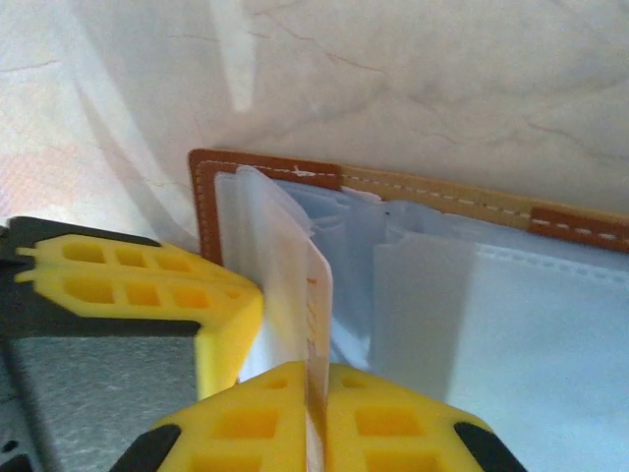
Operator: Taking 20 cm as the threshold, is the spot at pixel (234, 221) beyond it from the camera? Reply YES or NO.
Robot: NO
Operator: Distance from camera to the spot at pixel (422, 265): does it exceed 4.1 cm? Reply YES or NO.
Robot: YES
Operator: Judging from the image, how far is the spot at pixel (176, 175) from the spot at pixel (234, 221)? Use centimetres.
Robot: 3.5 cm
